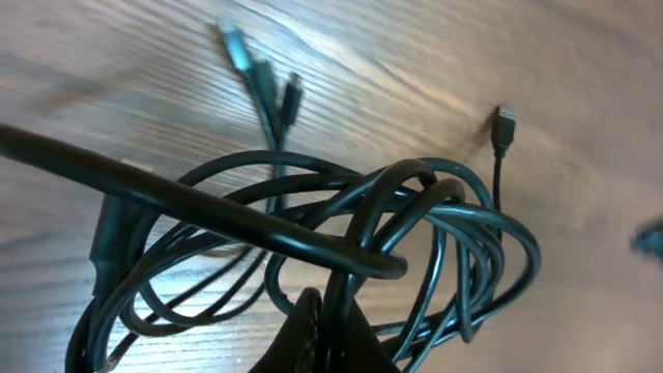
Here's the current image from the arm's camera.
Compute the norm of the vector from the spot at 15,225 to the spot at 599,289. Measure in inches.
approx. 22.2 in
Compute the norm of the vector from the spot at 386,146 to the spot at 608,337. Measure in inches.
approx. 17.7 in
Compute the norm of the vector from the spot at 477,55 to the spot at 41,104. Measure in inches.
approx. 11.2 in
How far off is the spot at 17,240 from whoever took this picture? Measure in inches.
approx. 7.4 in
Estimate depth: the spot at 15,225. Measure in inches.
approx. 7.3 in
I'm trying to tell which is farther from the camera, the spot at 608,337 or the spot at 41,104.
the spot at 608,337
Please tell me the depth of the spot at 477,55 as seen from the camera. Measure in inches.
approx. 10.3 in
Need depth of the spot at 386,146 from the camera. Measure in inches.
approx. 10.0 in
